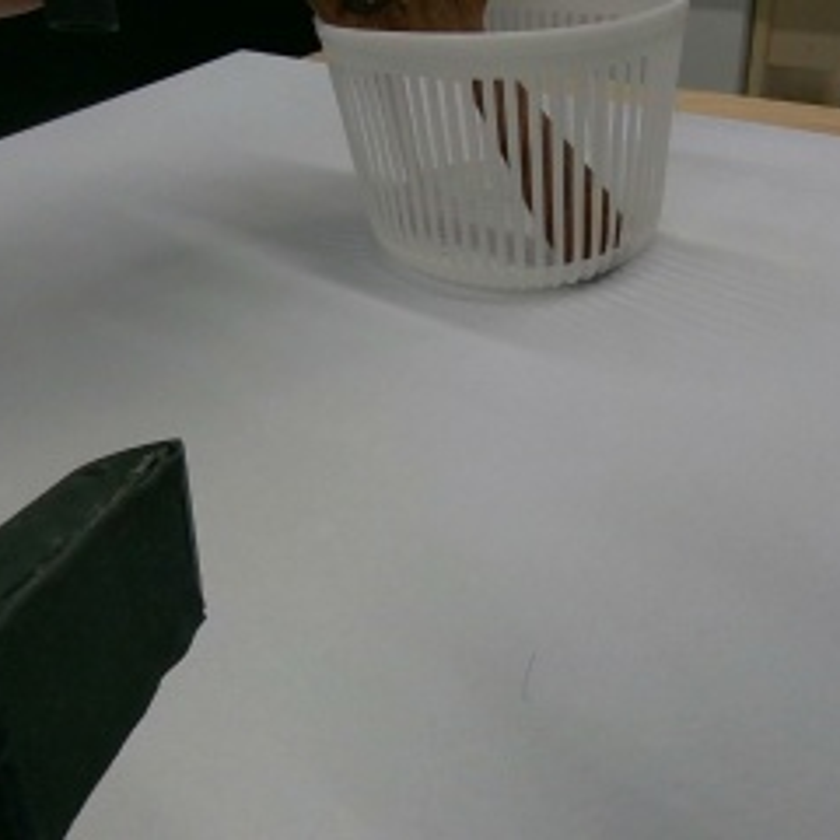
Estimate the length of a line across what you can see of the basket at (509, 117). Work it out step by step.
Real span: about 12.1 cm
Edge pixels: (348, 143), (666, 143)
Span in the image = 666 - 348 = 318 px
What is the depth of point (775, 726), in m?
0.159
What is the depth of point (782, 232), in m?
0.318
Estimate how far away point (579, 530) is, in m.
0.206
